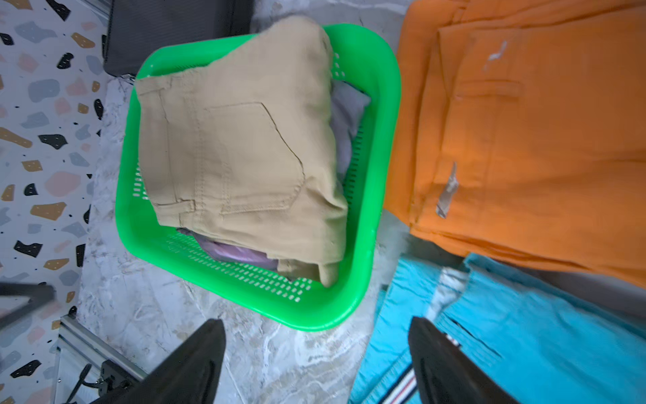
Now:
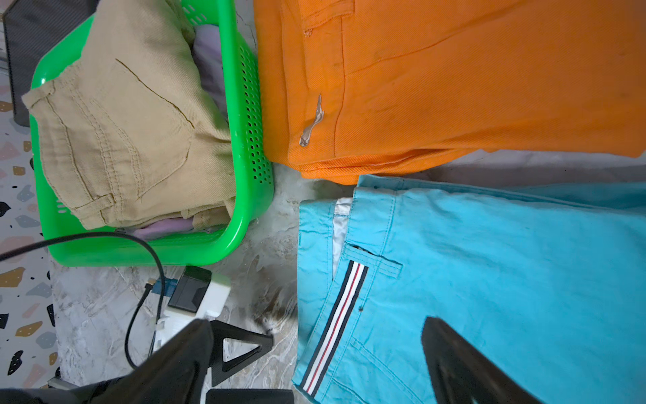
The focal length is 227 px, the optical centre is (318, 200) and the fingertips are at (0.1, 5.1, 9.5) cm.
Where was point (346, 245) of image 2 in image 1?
[444, 316]
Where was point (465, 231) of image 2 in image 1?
[585, 352]
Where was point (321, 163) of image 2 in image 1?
[444, 232]
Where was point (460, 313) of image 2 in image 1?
out of view
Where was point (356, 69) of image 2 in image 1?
[507, 155]
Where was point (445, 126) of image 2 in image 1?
[604, 254]
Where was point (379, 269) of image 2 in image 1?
[475, 352]
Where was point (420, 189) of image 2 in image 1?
[542, 293]
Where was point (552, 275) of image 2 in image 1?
out of view
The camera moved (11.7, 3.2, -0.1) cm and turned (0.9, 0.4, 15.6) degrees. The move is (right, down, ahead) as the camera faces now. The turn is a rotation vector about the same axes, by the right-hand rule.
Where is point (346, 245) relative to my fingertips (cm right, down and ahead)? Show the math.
In image 1: (444, 316)
Lens distortion: small
With the camera's turn undone = (444, 316) rotated by (-0.9, -0.4, -15.6) degrees = (470, 282)
Shift in x = 470 - 346 = 124 px
Pixels from centre = 470 - 318 = 152 px
Depth = (focal length · move right - pixels from centre · move ahead) / shift = (227 · 11.7 - 152 · (-0.1)) / 124 = (2655.9 - (-15.2)) / 124 = 2671.1 / 124 = 21.5 cm
Right of the camera ≈ 2.6 cm
Down from the camera ≈ 3.9 cm
From the fingertips = (right, down, depth) - fingertips = (2.6, 3.9, 21.5) - (0.1, 5.1, 9.5) = (2.5, -1.2, 12.0) cm
Between the fingers? no
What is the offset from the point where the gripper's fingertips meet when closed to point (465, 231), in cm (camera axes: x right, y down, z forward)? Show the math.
In image 1: (585, 352)
Lens distortion: small
With the camera's turn undone = (585, 352) rotated by (-0.9, -0.4, -15.6) degrees = (615, 278)
Shift in x = 615 - 465 = 150 px
Pixels from centre = 615 - 318 = 297 px
Depth = (focal length · move right - pixels from centre · move ahead) / shift = (227 · 11.7 - 297 · (-0.1)) / 150 = (2655.9 - (-29.7)) / 150 = 2685.6 / 150 = 17.9 cm
Right of the camera = (x - centre x) · depth / focal length = (465 - 318) · 17.9 / 227 = 11.6 cm
Down from the camera = (y - centre y) · depth / focal length = (231 - 200) · 17.9 / 227 = 2.4 cm
From the fingertips = (right, down, depth) - fingertips = (11.6, 2.4, 17.9) - (0.1, 5.1, 9.5) = (11.5, -2.7, 8.4) cm
Between the fingers? no
